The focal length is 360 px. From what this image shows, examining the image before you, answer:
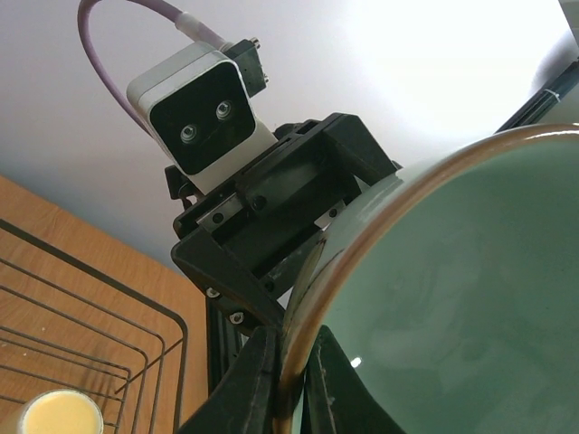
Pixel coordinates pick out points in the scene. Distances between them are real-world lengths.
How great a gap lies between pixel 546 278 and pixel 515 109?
0.825 m

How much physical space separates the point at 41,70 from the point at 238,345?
1.953 ft

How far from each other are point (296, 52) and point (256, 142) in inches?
21.16

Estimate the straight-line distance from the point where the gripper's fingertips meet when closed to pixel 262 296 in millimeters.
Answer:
43

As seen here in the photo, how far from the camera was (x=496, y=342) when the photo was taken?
129mm

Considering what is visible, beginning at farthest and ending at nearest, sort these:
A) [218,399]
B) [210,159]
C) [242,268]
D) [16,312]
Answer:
1. [16,312]
2. [210,159]
3. [242,268]
4. [218,399]

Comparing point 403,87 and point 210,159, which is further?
point 403,87

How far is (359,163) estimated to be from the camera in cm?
15.6

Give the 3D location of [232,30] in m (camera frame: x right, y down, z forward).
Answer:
(-0.095, -0.326, 0.610)

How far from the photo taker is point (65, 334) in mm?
451

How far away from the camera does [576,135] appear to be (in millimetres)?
78

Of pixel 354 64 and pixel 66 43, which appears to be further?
pixel 354 64

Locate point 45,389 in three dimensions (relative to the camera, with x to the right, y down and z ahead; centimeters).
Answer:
(-26.4, 18.7, 38.3)

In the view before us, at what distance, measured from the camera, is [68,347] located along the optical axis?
439 millimetres

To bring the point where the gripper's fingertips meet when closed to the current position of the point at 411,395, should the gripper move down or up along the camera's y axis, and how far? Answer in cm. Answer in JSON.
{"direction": "down", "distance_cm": 2.9}

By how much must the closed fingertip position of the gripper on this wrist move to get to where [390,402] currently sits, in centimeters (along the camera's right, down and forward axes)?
(3.5, 3.0, 2.9)

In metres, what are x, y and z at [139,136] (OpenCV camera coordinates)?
(-0.275, -0.152, 0.661)

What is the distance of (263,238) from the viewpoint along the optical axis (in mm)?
194

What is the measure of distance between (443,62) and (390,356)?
735 mm

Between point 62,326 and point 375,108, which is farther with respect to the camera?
point 375,108

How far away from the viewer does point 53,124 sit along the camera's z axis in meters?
0.619

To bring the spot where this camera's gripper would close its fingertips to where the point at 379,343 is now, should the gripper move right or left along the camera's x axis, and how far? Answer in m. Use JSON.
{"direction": "right", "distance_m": 0.032}

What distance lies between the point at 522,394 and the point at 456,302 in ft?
0.131

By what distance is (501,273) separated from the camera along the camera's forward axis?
0.418ft

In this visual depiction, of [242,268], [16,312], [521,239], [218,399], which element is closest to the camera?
[218,399]

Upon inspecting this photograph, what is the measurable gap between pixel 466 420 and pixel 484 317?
3.7 centimetres

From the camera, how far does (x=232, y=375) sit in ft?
0.214
